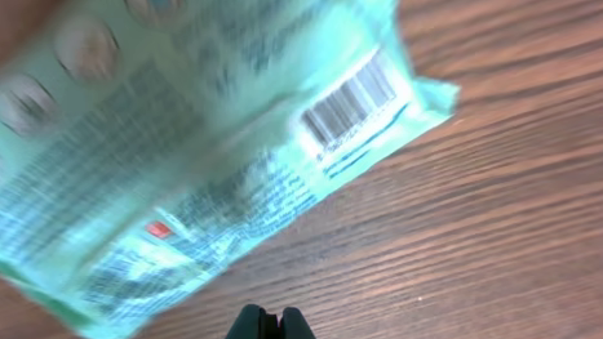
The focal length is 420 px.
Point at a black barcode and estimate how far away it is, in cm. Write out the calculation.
Position in the image: (364, 93)
Edges: (312, 135), (387, 75)
Size in the image = sqrt((387 - 312)^2 + (135 - 75)^2) = 96 px
Actual size: about 2.3 cm
Distance from the camera = focal length * actual size / size in the image = 420 * 2.3 / 96 = 10.1 cm
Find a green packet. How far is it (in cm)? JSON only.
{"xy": [212, 92], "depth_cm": 10.4}
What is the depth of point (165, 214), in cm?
11.5
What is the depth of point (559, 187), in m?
0.14
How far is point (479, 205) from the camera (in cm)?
14.4
